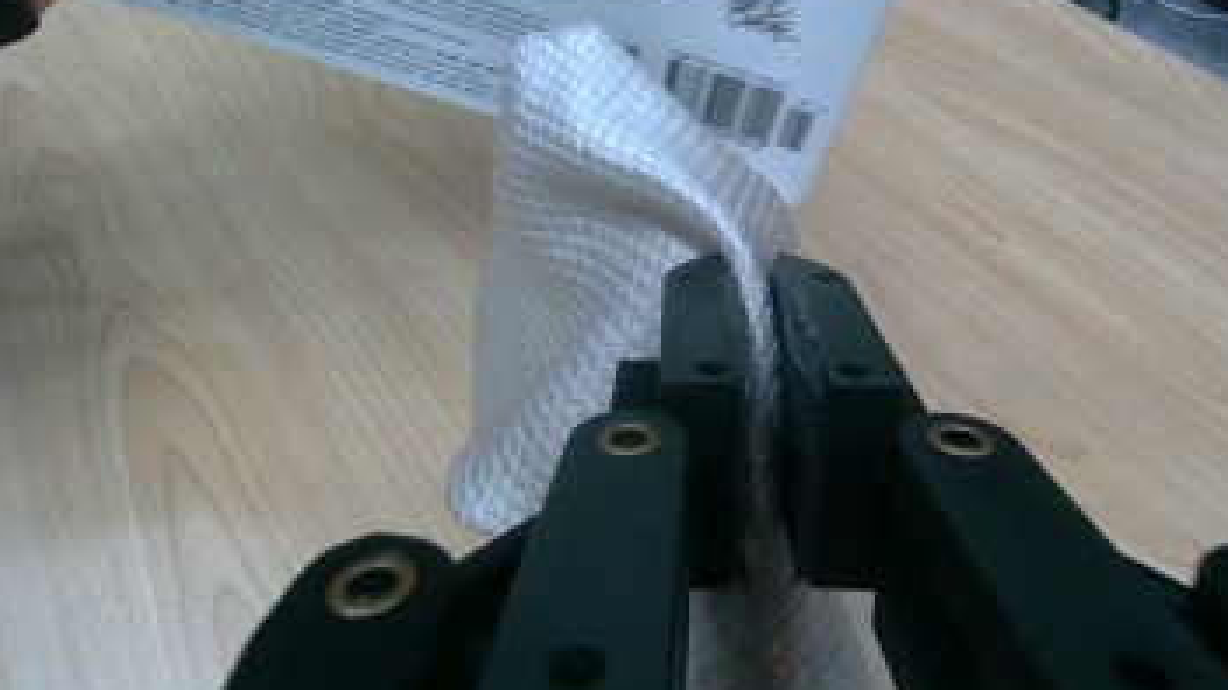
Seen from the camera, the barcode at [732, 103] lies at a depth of 15.0 cm.
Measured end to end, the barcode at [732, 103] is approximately 3.0 cm.
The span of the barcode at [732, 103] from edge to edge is 1.1 cm.
